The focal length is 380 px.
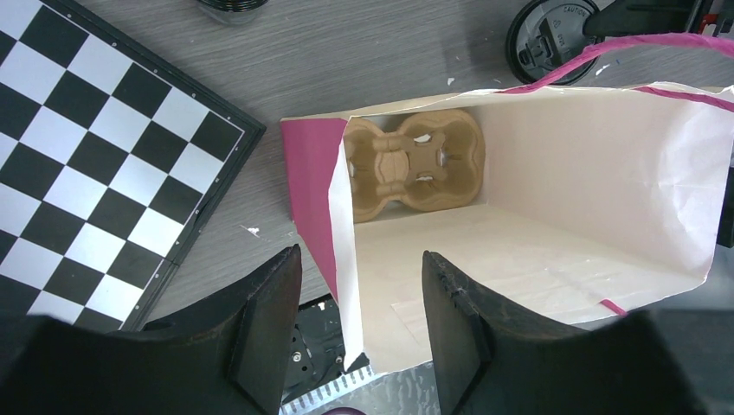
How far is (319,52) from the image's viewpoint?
0.387 meters

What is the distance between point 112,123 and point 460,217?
0.335m

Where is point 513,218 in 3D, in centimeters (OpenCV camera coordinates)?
(14.3, 0.8, 36.3)

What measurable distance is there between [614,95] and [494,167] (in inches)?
6.32

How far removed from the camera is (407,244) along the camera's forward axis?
323mm

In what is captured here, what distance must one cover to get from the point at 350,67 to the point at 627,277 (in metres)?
0.313

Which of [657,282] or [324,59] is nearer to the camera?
[657,282]

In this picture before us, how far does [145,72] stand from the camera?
0.324 metres

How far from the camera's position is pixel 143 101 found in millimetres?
327

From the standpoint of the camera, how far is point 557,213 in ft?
1.046

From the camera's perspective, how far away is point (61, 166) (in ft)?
1.038

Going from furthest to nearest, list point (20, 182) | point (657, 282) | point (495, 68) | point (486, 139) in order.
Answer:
point (495, 68) → point (486, 139) → point (20, 182) → point (657, 282)

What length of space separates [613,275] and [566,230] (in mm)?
80

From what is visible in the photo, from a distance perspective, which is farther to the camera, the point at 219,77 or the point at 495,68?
the point at 495,68

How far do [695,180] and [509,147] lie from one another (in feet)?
0.562

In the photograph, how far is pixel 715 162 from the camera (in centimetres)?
20.9

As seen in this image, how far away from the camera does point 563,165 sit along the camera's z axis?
0.305m

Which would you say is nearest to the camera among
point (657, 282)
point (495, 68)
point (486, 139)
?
point (657, 282)

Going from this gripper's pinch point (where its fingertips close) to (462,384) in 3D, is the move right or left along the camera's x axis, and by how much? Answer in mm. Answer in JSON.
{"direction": "right", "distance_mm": 24}

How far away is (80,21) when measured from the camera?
0.999ft

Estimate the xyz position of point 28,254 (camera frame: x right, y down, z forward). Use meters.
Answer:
(-0.293, 0.039, 0.320)

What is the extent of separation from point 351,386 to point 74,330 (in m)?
0.473

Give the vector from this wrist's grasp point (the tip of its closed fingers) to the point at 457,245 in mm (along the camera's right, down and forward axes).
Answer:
(77, 12, 157)

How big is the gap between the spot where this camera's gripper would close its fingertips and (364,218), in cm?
24.6

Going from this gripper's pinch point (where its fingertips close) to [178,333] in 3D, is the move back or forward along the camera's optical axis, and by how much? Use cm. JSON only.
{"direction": "back", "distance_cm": 8.5}

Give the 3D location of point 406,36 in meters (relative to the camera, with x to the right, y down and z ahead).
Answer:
(0.044, -0.192, 0.412)

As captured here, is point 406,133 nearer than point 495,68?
Yes
